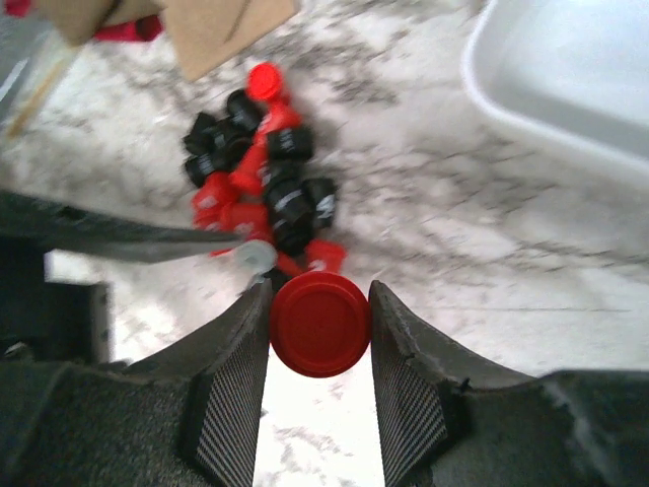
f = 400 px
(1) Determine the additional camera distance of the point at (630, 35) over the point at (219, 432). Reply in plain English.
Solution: The point at (630, 35) is farther by 22.5 cm.
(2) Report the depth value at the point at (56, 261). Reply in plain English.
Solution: 49.7 cm.
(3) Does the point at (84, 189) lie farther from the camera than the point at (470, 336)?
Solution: Yes.
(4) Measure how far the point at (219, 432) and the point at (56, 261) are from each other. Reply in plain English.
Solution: Straight line: 53.3 cm.
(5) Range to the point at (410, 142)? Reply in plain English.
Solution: Looks like 35.2 cm.
